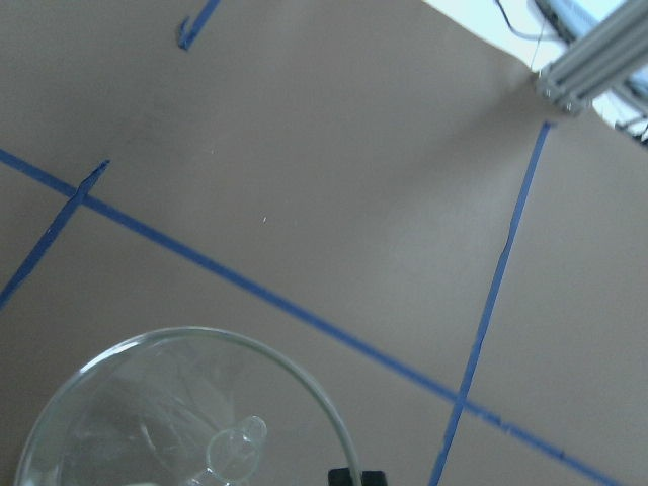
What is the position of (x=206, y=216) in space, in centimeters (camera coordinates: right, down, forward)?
(-10.8, -2.7, 43.1)

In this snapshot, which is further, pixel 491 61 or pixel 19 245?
pixel 491 61

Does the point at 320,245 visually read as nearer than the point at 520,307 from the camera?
Yes

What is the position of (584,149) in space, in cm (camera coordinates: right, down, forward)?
(32.4, -12.0, 58.6)

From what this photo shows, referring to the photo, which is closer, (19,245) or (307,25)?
(19,245)

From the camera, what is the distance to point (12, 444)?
0.348 meters

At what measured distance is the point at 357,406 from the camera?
42.9 centimetres

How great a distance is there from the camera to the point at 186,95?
0.453m

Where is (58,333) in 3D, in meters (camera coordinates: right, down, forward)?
(-0.212, 0.070, 0.374)

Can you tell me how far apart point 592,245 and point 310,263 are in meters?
0.347

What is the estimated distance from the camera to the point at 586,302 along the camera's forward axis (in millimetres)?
533

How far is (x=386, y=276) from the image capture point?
46.9 centimetres

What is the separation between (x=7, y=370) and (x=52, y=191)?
0.481 feet

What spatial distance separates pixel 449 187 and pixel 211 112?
10.28 inches

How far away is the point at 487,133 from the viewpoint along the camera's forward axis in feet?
1.799

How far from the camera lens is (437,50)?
55.6 cm

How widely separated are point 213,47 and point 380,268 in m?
0.279

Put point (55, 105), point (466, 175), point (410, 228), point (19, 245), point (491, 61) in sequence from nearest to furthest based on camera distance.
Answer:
point (19, 245)
point (55, 105)
point (410, 228)
point (466, 175)
point (491, 61)

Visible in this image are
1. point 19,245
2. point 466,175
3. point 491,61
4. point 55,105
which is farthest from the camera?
point 491,61

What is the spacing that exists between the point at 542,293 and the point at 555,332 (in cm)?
4.4

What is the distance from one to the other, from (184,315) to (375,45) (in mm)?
360

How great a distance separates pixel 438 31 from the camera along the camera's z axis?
1.848 feet

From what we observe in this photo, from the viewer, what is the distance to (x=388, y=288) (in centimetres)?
46.6
